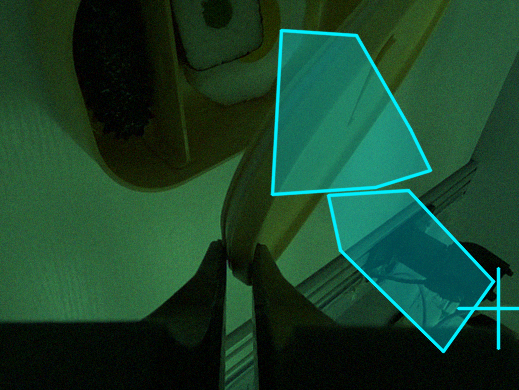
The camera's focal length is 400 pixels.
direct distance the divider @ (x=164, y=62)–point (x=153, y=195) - 9.4 centimetres
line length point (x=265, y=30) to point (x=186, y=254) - 15.9 centimetres
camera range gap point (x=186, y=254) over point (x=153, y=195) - 5.0 centimetres
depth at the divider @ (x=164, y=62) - 16.3 centimetres
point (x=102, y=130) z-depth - 18.4 centimetres
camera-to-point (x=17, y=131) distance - 16.4 centimetres
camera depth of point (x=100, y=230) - 22.0 centimetres
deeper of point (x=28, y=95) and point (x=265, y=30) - point (x=265, y=30)
